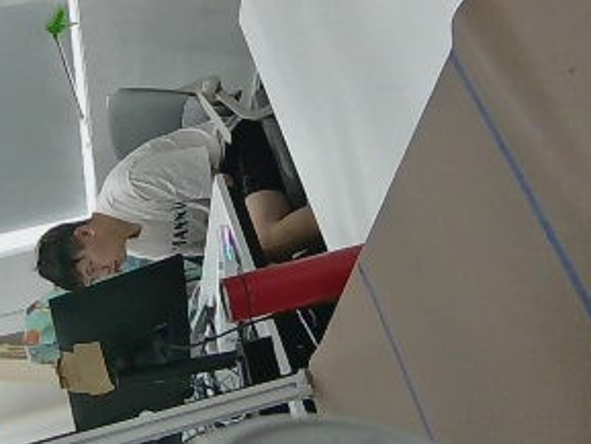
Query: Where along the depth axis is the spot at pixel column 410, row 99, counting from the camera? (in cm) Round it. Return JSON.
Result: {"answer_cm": 115}
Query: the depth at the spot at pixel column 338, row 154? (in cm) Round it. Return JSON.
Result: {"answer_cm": 143}
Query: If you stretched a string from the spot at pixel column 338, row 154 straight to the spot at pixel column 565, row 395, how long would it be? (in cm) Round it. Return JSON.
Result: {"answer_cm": 72}
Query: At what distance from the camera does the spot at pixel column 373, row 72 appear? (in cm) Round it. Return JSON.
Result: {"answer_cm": 123}
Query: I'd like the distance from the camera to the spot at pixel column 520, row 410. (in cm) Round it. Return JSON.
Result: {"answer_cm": 84}
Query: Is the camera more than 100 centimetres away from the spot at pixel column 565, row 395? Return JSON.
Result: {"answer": false}
